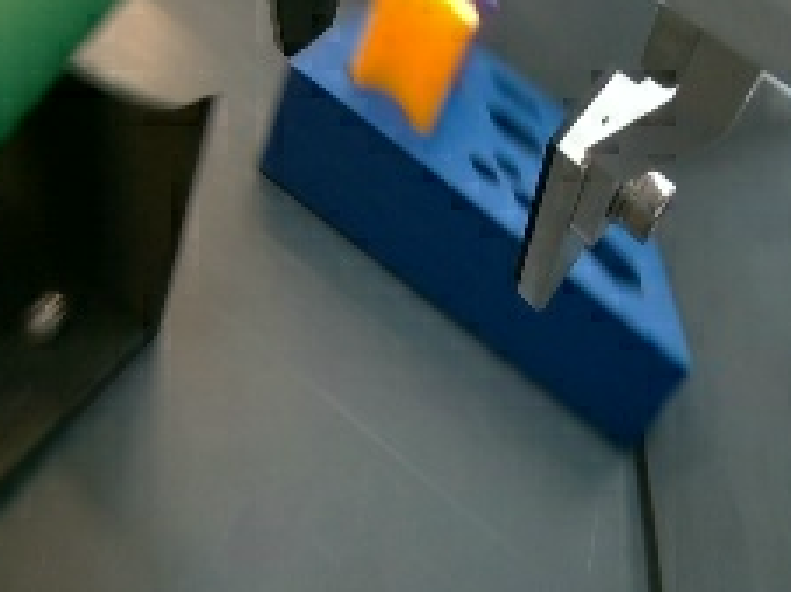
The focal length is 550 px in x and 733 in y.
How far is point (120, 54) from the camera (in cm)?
30.2
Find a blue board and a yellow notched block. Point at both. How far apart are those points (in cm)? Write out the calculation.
Blue board: at (446, 211), depth ≈ 27.3 cm
Yellow notched block: at (418, 29), depth ≈ 28.2 cm
Difference in the image plane ≈ 7.2 cm
Depth difference = 28.2 - 27.3 = 0.9 cm
Straight-line distance = sqrt(difference in the image plane^2 + depth difference^2) = sqrt(7.2^2 + 0.9^2) = 7.3 cm
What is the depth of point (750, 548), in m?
0.223
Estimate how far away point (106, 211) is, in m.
0.181
